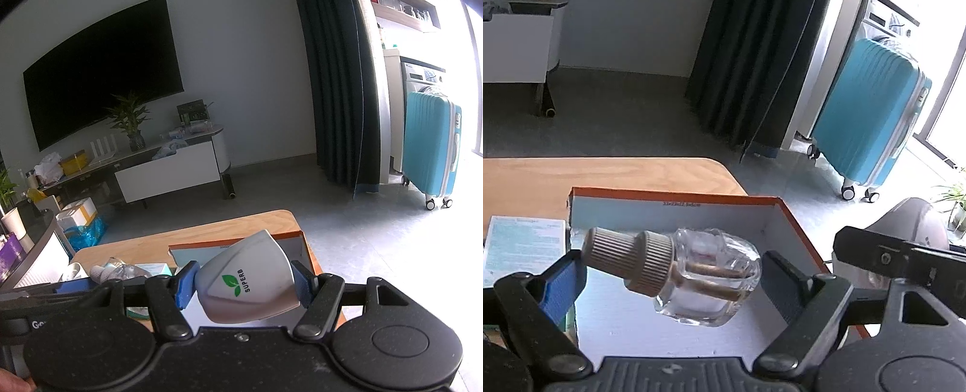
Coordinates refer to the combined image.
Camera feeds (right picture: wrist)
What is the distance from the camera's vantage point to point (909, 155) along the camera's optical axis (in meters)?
2.23

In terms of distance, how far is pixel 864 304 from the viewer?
9.2 centimetres

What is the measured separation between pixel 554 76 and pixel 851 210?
1.39 meters

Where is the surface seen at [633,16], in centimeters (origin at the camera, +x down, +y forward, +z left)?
(-79.0, 139.2, 38.0)

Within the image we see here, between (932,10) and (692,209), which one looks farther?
(932,10)

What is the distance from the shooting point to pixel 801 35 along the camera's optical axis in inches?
44.81

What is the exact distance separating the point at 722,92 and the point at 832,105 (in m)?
0.50

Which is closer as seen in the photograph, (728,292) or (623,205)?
(728,292)

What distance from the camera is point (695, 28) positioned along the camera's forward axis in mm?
1546

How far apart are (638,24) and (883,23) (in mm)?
1181

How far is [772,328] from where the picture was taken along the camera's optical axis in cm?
30.2

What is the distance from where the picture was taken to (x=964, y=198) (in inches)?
60.12

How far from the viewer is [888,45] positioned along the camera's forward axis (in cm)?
156.7

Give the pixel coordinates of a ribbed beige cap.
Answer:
(628, 259)

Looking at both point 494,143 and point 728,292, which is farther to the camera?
point 494,143

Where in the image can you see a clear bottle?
[708,283]

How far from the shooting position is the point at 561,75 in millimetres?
1439

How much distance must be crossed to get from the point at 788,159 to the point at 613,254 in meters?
1.45

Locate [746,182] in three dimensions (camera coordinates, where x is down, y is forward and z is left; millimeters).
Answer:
(-45, 1248, -77)
